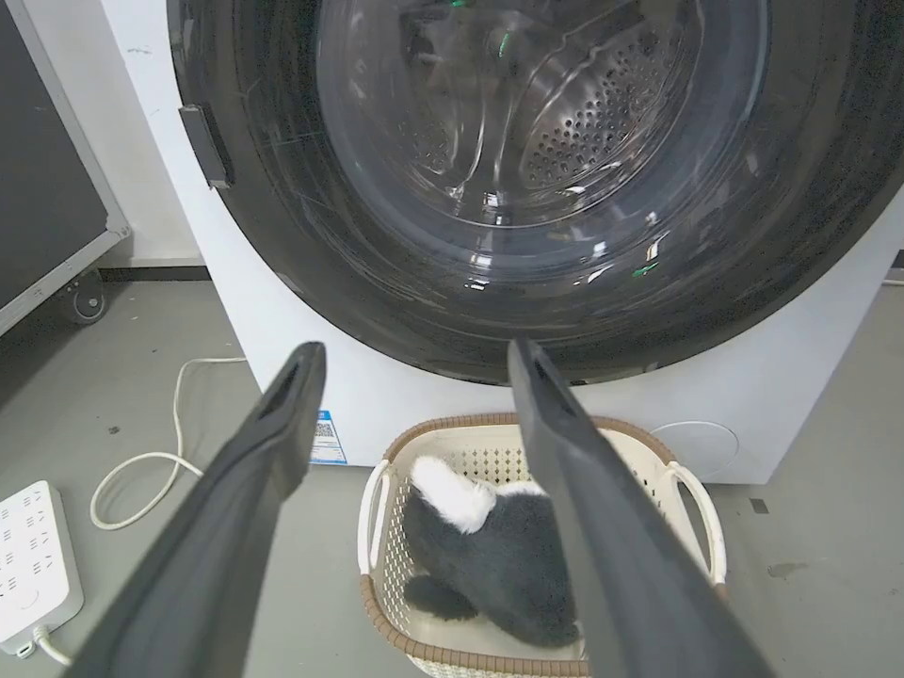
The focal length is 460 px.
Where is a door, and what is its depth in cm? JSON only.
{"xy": [265, 187], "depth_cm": 36.2}
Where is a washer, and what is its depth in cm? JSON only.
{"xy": [753, 404], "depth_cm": 46.2}
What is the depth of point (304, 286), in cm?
40.6
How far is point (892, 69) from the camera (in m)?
0.244
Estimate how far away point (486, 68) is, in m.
0.343
